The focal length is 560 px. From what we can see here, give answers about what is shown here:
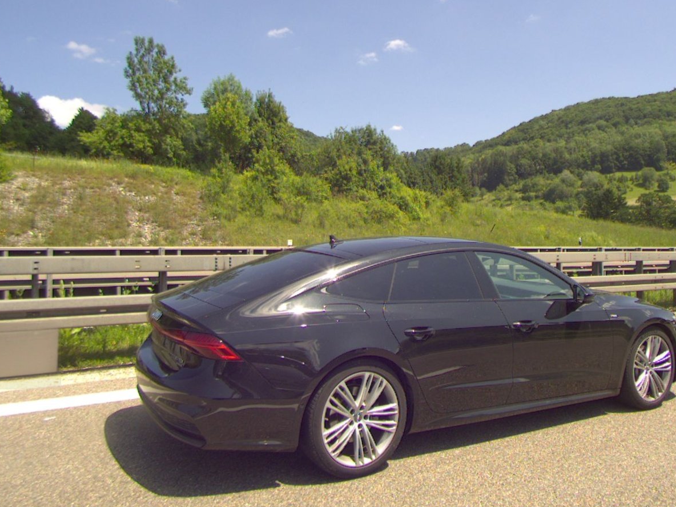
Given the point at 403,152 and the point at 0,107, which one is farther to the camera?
the point at 403,152

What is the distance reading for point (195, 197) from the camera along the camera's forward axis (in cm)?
3419

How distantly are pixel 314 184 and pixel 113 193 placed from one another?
13208 millimetres

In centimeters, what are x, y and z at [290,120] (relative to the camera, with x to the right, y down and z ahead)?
(-462, -1258, 5480)

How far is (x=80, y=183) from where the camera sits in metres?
30.8

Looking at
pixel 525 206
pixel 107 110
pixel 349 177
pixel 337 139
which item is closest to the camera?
pixel 349 177

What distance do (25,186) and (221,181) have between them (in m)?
10.5

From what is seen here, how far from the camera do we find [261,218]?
33263mm

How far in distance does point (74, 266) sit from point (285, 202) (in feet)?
91.8

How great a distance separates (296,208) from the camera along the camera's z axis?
34.3 m

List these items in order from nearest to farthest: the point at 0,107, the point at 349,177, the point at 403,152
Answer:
1. the point at 0,107
2. the point at 349,177
3. the point at 403,152

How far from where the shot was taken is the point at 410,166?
7322cm

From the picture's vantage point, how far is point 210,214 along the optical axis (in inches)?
1289

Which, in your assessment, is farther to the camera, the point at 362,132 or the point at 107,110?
the point at 362,132

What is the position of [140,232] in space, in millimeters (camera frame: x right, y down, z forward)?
(-9997, -1068, 28781)

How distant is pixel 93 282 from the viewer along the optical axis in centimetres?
747

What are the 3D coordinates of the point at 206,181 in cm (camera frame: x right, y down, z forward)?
(-804, -428, 3450)

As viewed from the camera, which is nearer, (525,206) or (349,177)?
(349,177)

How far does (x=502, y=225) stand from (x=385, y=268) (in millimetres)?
38372

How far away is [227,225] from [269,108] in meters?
25.8

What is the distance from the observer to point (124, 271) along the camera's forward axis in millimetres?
7306

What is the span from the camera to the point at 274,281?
3.41 m

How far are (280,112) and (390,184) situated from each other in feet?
59.4
